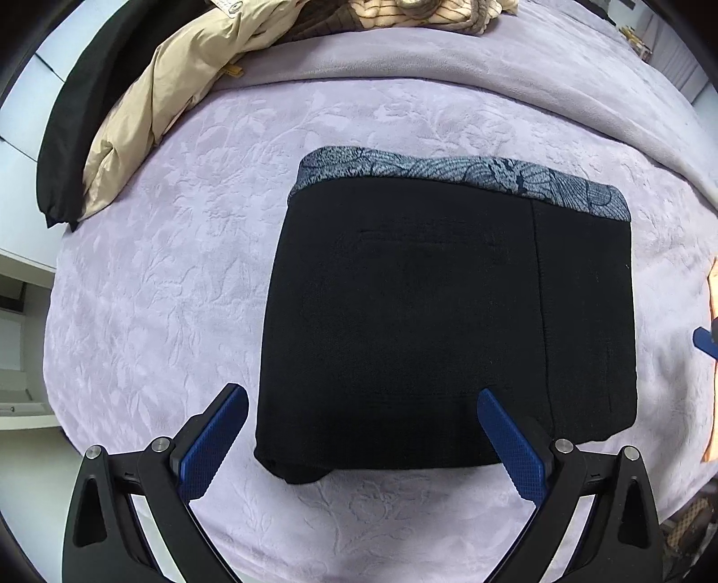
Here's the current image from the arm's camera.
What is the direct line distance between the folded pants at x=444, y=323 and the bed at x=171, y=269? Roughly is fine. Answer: 0.25 m
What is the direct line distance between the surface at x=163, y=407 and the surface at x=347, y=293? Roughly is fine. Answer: 0.22 m
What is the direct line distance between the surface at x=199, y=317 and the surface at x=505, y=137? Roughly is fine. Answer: 0.33 m
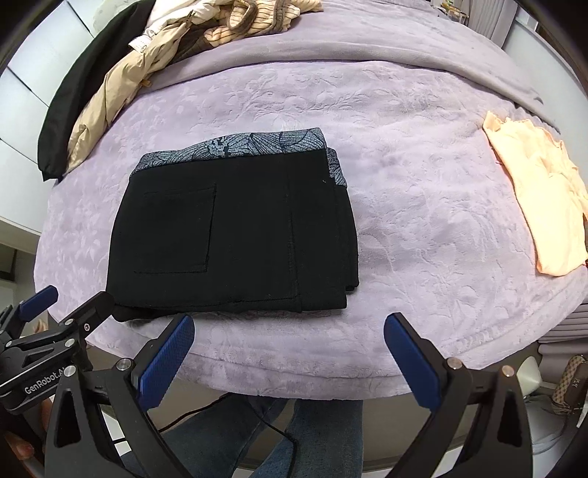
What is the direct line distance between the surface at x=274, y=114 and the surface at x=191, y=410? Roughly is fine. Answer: 1.16 m
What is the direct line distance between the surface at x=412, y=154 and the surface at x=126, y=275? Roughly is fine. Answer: 0.40 m
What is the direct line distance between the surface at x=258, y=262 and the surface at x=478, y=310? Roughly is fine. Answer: 0.28 m
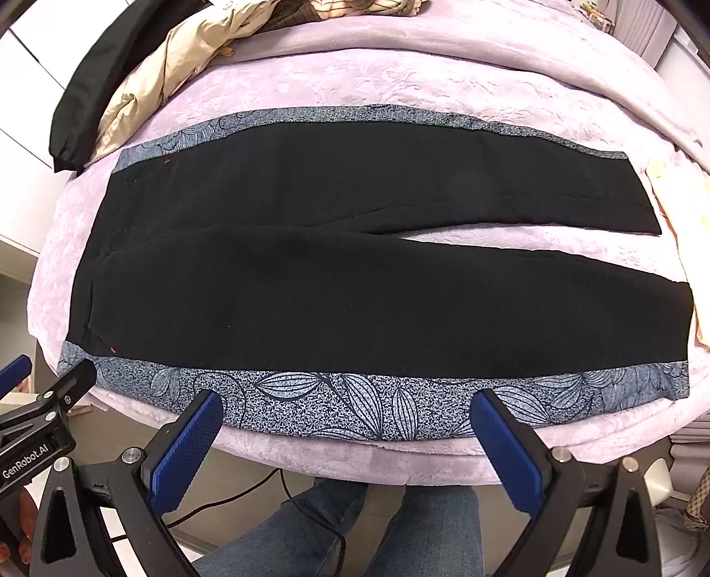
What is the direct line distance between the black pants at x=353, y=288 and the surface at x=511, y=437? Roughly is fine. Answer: 0.17 m
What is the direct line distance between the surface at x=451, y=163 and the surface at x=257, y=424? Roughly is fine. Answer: 0.31 m
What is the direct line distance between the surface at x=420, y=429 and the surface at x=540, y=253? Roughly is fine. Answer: 0.20 m
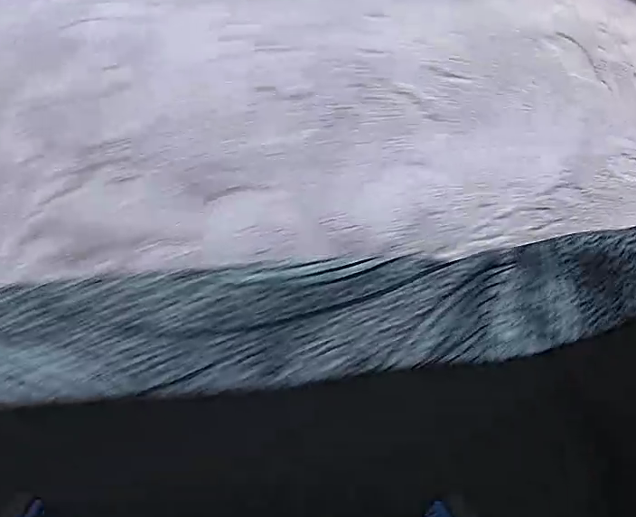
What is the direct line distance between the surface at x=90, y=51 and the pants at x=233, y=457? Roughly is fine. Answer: 0.12 m
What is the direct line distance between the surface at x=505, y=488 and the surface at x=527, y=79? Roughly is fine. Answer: 0.12 m
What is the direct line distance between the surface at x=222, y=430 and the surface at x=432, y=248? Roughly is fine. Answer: 0.06 m
